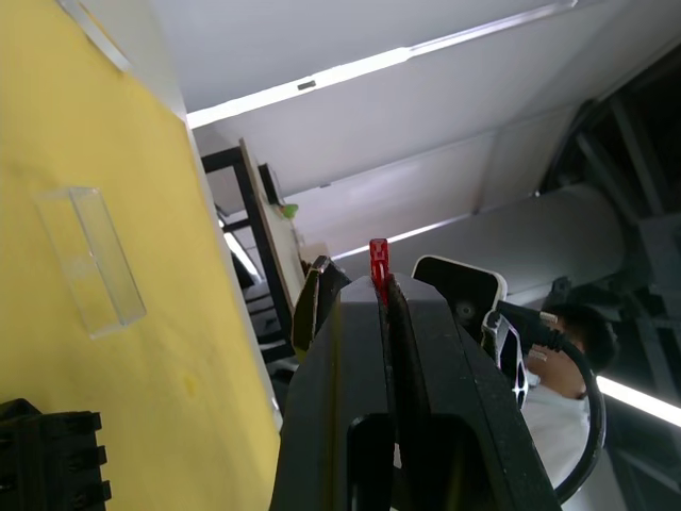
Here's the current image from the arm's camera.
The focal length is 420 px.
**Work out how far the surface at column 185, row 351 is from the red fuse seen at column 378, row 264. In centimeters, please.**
About 33.0 cm.

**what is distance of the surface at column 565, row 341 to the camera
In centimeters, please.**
About 19.0 cm.

